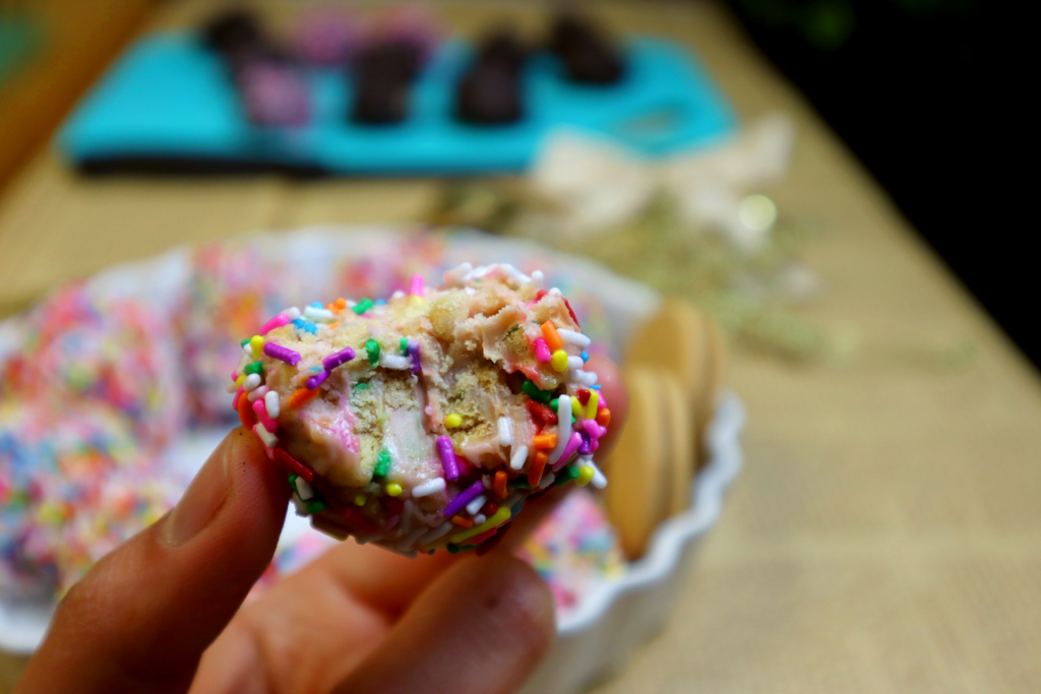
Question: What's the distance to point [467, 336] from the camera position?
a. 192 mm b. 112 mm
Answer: b

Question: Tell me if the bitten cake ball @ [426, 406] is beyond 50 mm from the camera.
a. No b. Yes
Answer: b

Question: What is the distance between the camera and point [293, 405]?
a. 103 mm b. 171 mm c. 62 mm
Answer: a

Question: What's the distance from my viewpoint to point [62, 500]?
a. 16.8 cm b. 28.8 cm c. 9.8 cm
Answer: a

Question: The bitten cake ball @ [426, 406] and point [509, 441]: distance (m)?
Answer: 0.011 m.

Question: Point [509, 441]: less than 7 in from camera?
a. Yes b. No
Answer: a

